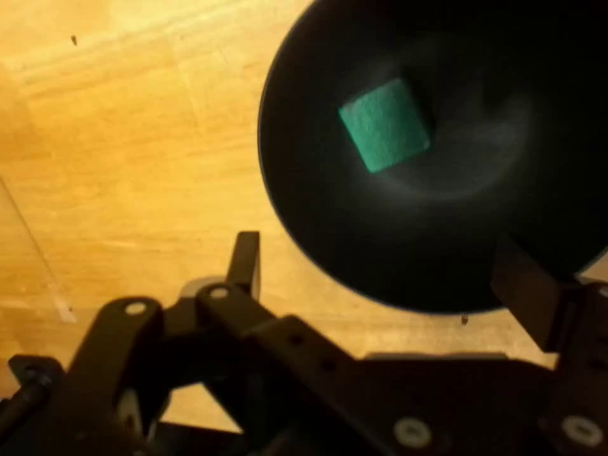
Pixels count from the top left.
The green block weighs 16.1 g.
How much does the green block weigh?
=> 16.1 g
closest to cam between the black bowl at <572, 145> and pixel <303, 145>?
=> black bowl at <572, 145>
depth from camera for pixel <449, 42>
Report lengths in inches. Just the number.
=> 10
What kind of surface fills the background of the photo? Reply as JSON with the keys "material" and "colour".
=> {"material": "wood", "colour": "light yellowish brown"}
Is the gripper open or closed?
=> Open
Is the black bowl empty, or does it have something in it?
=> It has something in it
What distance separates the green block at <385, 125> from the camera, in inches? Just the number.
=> 10
